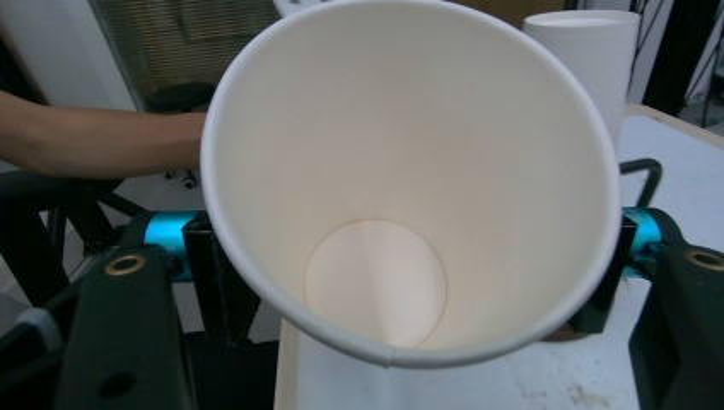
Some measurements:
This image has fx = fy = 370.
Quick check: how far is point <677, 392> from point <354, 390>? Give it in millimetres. 207 millimetres
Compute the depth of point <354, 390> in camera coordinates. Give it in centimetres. 23.8 centimetres
